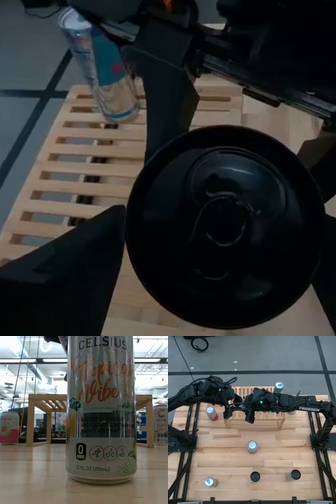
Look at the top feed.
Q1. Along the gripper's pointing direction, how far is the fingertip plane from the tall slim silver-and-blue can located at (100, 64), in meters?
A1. 0.242 m

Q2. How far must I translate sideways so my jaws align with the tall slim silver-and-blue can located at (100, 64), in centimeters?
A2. 10.7 cm left

